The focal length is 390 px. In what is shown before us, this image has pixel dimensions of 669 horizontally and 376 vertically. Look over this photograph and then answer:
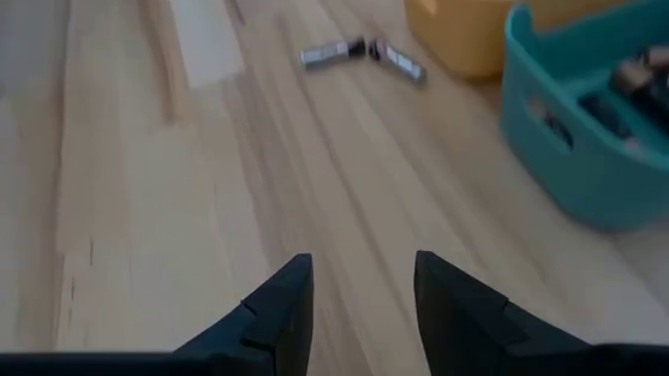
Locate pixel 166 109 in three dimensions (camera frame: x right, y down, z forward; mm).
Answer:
(-113, -52, 259)

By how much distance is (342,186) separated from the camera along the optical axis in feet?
0.681

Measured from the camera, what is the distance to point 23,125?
10.64 inches

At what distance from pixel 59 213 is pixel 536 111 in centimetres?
25.7

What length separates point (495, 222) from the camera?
186 millimetres

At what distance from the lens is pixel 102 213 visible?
21.8 cm

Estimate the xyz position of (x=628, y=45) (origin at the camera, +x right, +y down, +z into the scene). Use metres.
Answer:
(0.157, -0.076, 0.216)

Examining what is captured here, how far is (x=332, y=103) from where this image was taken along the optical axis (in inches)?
9.51

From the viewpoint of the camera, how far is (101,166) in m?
0.238

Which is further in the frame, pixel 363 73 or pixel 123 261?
pixel 363 73

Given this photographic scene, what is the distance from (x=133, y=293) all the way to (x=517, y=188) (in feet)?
0.643

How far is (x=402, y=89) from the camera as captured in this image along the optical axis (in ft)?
0.789

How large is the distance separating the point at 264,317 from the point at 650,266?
17.5cm

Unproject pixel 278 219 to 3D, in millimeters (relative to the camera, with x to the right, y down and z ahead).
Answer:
(-29, 16, 201)

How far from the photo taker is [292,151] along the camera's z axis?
0.225 metres

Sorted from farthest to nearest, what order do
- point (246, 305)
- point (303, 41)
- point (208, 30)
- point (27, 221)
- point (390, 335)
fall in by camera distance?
1. point (208, 30)
2. point (303, 41)
3. point (27, 221)
4. point (390, 335)
5. point (246, 305)

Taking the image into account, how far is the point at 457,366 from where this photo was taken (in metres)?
0.075

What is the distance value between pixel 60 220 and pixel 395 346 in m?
0.200

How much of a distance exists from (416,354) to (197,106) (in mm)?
200

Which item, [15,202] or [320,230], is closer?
[320,230]

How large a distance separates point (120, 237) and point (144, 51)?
0.165 meters

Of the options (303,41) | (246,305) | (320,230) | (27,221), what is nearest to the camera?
(246,305)

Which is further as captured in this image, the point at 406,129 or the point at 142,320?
the point at 406,129
